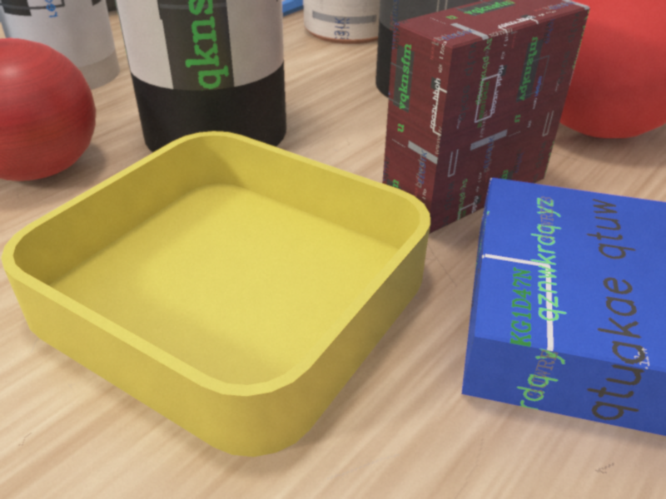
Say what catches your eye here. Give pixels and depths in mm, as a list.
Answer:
- tray (223,284): 229 mm

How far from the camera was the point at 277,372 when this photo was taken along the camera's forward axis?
0.197 meters

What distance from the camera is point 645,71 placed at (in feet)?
0.912

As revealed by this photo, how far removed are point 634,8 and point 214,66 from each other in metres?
0.193

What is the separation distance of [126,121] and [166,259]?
5.14 inches

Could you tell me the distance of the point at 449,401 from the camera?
0.192m

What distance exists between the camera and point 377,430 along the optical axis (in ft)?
0.602

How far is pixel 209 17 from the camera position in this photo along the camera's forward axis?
25.6cm

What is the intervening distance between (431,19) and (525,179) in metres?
0.093

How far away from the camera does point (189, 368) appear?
16.5 cm

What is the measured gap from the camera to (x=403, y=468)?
6.84 inches

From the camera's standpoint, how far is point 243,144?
265 mm

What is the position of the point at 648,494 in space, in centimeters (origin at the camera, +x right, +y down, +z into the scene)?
(8.7, 6.8, 16.8)

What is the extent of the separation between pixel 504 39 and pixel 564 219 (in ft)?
0.227

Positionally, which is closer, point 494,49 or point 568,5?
point 494,49

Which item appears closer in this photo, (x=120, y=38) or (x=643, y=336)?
(x=643, y=336)

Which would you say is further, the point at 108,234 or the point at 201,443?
the point at 108,234

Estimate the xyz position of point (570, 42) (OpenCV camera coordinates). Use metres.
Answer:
(0.097, -0.084, 0.248)
